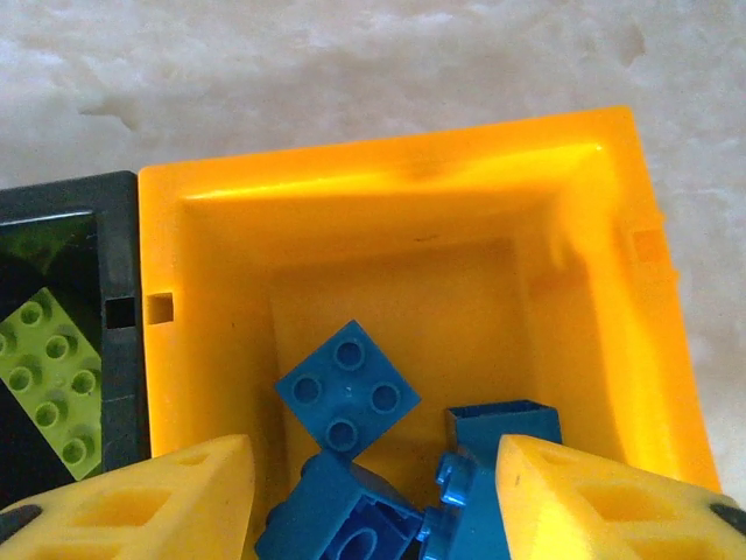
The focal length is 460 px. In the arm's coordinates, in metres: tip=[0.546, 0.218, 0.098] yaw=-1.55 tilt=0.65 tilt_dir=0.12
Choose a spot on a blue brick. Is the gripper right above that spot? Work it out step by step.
Blue brick: pixel (345, 391)
Spot straight below the gripper: (384, 434)
Offset right in the image ≈ -0.012 m
Offset up in the image ≈ 0.012 m
Image right, in the arm's axes = (cos(yaw), sin(yaw)) = (cos(-1.55), sin(-1.55)) = (0.021, -1.000)
Image up, in the arm's axes = (-sin(yaw), cos(yaw)) = (1.000, 0.021)
Move = offset right × image right + offset up × image up = -0.012 × (0.021, -1.000) + 0.012 × (1.000, 0.021) = (0.012, 0.012) m
New position = tip + move = (0.546, 0.218) + (0.012, 0.012) = (0.558, 0.230) m
Length of the move = √(0.012² + 0.012²) = 0.017 m
Lined up (within 0.02 m)? 0.017 < 0.02, so yes
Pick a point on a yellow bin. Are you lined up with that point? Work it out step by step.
Yellow bin: pixel (498, 253)
Spot straight below the gripper: (384, 434)
Offset right in the image ≈ 0.043 m
Offset up in the image ≈ 0.063 m
Image right, in the arm's axes = (cos(yaw), sin(yaw)) = (cos(-1.55), sin(-1.55)) = (0.021, -1.000)
Image up, in the arm's axes = (-sin(yaw), cos(yaw)) = (1.000, 0.021)
Move = offset right × image right + offset up × image up = 0.043 × (0.021, -1.000) + 0.063 × (1.000, 0.021) = (0.064, -0.042) m
New position = tip + move = (0.546, 0.218) + (0.064, -0.042) = (0.610, 0.176) m
Length of the move = √(0.064² + (-0.042)²) = 0.077 m
Lined up (within 0.02 m)? 0.077 ≥ 0.02, so no
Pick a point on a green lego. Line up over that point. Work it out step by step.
Green lego: pixel (50, 366)
Spot straight below the gripper: (384, 434)
Offset right in the image ≈ -0.118 m
Offset up in the image ≈ 0.019 m
Image right, in the arm's axes = (cos(yaw), sin(yaw)) = (cos(-1.55), sin(-1.55)) = (0.021, -1.000)
Image up, in the arm's axes = (-sin(yaw), cos(yaw)) = (1.000, 0.021)
Move = offset right × image right + offset up × image up = -0.118 × (0.021, -1.000) + 0.019 × (1.000, 0.021) = (0.017, 0.118) m
New position = tip + move = (0.546, 0.218) + (0.017, 0.118) = (0.563, 0.336) m
Length of the move = √(0.017² + 0.118²) = 0.119 m
Already lined up (within 0.02 m)? 0.119 ≥ 0.02, so no
